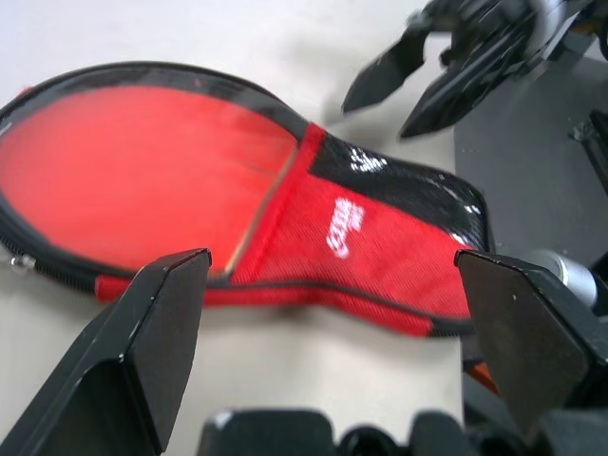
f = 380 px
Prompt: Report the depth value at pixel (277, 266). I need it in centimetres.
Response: 18.4

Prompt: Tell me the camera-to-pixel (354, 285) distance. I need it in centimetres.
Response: 18.3

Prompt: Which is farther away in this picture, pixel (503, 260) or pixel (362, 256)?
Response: pixel (362, 256)

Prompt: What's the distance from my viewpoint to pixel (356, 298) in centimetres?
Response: 18.1

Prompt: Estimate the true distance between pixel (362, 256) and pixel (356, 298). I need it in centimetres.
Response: 2.4

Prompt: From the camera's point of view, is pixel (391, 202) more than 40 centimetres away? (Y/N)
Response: N.

